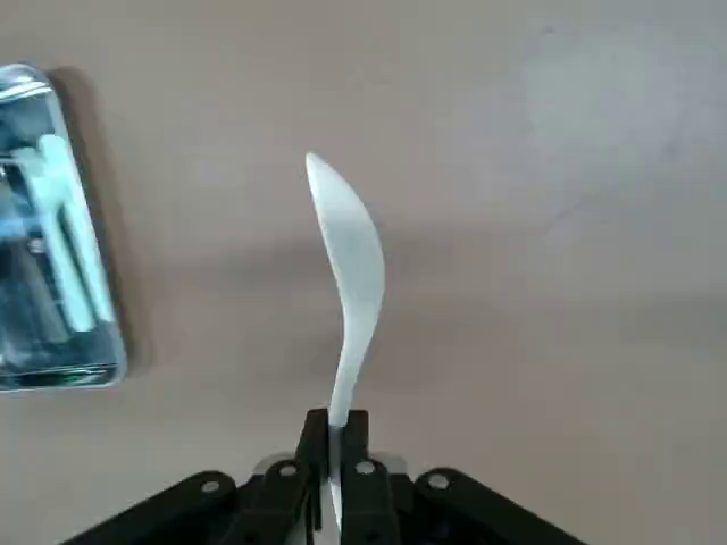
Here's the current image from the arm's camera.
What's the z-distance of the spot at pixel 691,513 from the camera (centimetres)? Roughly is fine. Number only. 30
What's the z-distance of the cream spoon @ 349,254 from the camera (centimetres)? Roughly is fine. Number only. 14
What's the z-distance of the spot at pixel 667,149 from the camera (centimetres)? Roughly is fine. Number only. 26
